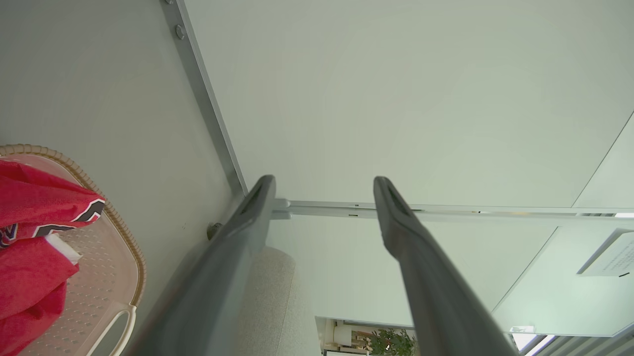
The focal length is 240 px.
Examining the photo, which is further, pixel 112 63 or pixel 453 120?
pixel 453 120

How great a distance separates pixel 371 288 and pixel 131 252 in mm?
1002

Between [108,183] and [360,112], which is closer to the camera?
[108,183]

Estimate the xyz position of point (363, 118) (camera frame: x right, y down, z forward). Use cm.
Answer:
(12.6, -14.3, 65.8)

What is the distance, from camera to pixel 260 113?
685mm

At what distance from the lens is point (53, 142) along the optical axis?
0.36m

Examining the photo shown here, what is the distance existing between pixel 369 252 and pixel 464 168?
0.48 m

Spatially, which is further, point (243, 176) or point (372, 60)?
point (243, 176)

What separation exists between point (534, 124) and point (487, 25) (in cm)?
28.8

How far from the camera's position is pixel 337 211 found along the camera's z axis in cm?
86.9

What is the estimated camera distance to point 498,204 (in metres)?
0.77

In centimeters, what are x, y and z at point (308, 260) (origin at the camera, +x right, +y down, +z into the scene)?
(-3.7, 38.4, 103.8)

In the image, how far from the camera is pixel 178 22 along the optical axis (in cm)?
62.3

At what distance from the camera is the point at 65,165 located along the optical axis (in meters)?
0.26

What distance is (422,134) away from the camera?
26.22 inches

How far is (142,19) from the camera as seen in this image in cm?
52.0

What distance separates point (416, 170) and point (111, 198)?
75.6 cm
